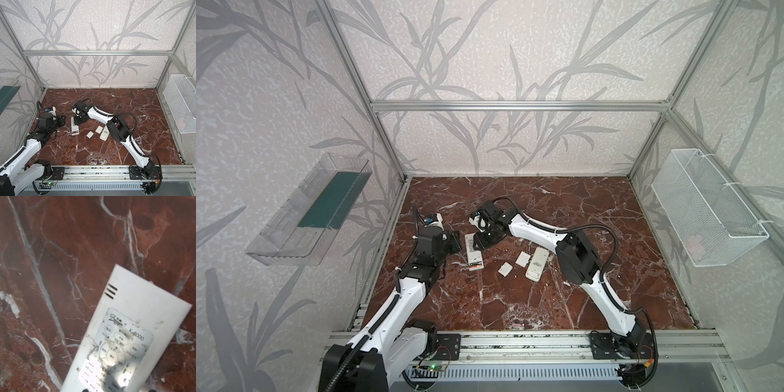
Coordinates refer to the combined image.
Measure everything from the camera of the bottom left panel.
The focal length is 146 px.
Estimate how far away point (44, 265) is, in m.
0.15
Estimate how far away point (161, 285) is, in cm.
10.2
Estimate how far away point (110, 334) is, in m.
0.10
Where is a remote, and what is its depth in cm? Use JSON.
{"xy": [131, 308], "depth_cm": 9.3}
